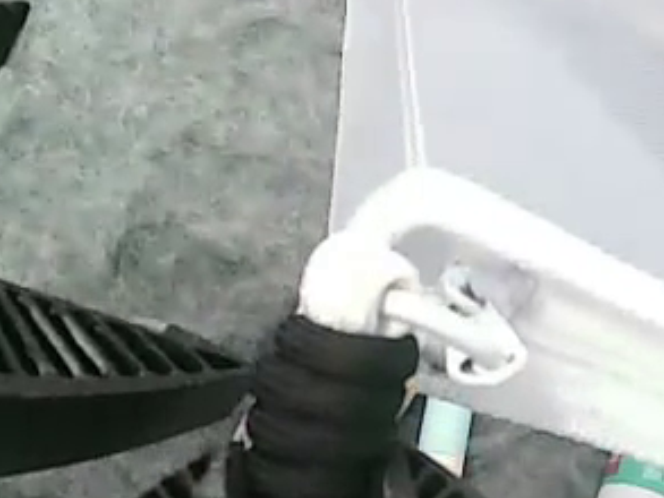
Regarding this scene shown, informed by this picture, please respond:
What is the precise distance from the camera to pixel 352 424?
0.125 metres

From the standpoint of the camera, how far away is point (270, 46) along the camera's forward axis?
0.309 metres

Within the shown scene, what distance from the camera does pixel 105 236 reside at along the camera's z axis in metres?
0.276

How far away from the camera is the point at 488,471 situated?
260mm

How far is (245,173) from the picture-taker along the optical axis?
0.948ft

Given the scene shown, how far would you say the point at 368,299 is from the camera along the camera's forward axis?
0.422 ft

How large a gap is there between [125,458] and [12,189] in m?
0.081

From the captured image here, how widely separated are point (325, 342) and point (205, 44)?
0.199 m

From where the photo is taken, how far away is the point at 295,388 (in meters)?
0.125

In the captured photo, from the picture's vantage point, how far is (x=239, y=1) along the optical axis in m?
0.316

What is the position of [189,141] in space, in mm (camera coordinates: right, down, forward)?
(-40, -30, 291)

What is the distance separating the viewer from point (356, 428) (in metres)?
0.125

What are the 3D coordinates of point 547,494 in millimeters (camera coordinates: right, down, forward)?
(56, 64, 260)

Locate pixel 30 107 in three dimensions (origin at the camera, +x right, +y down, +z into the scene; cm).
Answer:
(-8.4, -3.9, 29.2)
